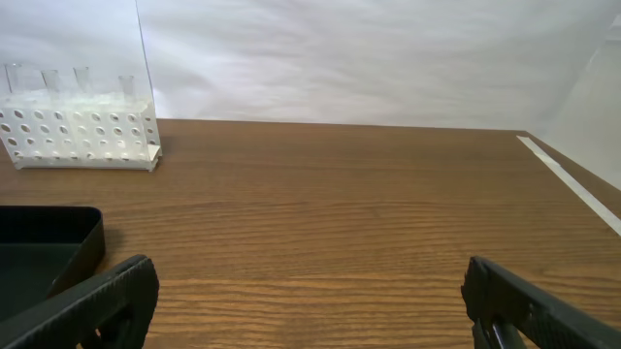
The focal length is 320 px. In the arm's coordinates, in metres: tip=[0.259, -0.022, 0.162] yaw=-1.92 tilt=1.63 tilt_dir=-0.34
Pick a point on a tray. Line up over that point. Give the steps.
Tray: at (52, 245)
Spot straight below the gripper: below the image
Error right in the image ≈ -0.256 m
Error up in the image ≈ 0.146 m
Image right, in the arm's axes = (cos(yaw), sin(yaw)) = (cos(-1.92), sin(-1.92)) = (-0.342, -0.940)
Image up, in the arm's axes = (-sin(yaw), cos(yaw)) = (0.940, -0.342)
Move = error right × image right + error up × image up = -0.256 × (-0.342, -0.940) + 0.146 × (0.940, -0.342) = (0.225, 0.191) m
New position = tip + move = (0.259, -0.022) + (0.225, 0.191) = (0.484, 0.169) m
Length of the move = √(0.225² + 0.191²) = 0.295 m
Already lined up (within 0.02 m)? 0.295 ≥ 0.02, so no
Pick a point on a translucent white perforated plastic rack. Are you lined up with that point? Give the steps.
Translucent white perforated plastic rack: at (79, 131)
Spot straight below the gripper: below the image
Error right in the image ≈ -0.314 m
Error up in the image ≈ 0.288 m
Image right, in the arm's axes = (cos(yaw), sin(yaw)) = (cos(-1.92), sin(-1.92)) = (-0.342, -0.940)
Image up, in the arm's axes = (-sin(yaw), cos(yaw)) = (0.940, -0.342)
Move = error right × image right + error up × image up = -0.314 × (-0.342, -0.940) + 0.288 × (0.940, -0.342) = (0.378, 0.197) m
New position = tip + move = (0.259, -0.022) + (0.378, 0.197) = (0.637, 0.175) m
Length of the move = √(0.378² + 0.197²) = 0.426 m
Lined up (within 0.02 m)? 0.426 ≥ 0.02, so no
